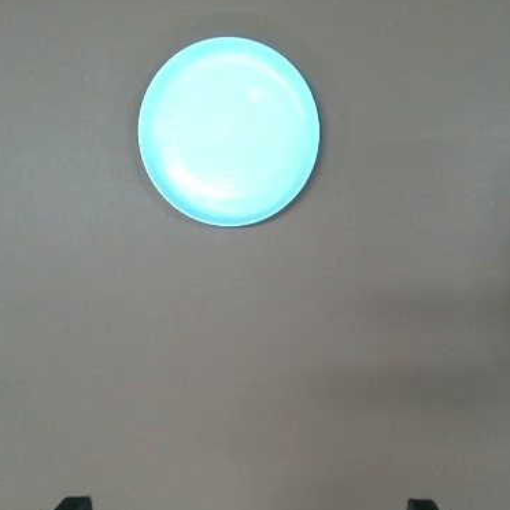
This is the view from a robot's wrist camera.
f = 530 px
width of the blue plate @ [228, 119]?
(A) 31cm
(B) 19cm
B

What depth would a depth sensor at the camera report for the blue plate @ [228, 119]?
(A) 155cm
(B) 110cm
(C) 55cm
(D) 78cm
C

